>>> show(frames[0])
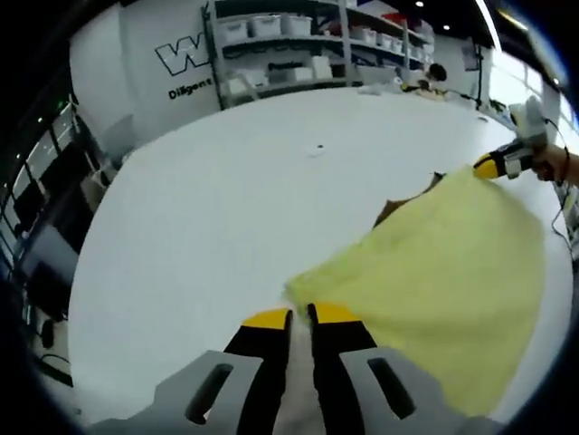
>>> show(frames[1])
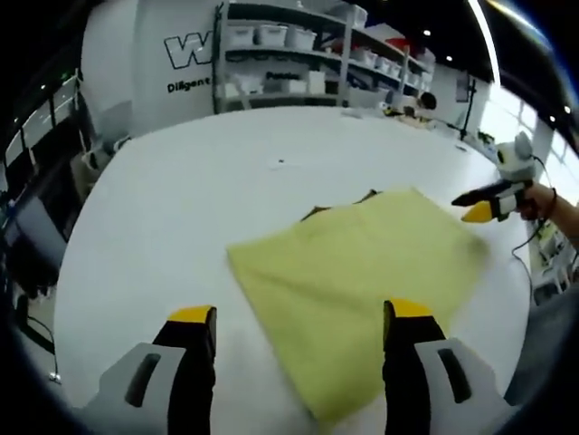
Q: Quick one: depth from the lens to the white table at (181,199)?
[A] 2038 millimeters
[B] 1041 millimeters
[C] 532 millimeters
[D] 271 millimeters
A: D
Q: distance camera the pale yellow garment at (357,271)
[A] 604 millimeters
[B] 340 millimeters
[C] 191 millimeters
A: C
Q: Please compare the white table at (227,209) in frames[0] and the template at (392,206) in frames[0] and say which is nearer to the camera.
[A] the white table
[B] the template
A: B
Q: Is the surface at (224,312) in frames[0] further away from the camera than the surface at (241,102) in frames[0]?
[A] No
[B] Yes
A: A
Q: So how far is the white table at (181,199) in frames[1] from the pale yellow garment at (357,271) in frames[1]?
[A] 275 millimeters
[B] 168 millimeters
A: A
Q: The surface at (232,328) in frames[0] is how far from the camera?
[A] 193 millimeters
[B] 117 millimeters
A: B
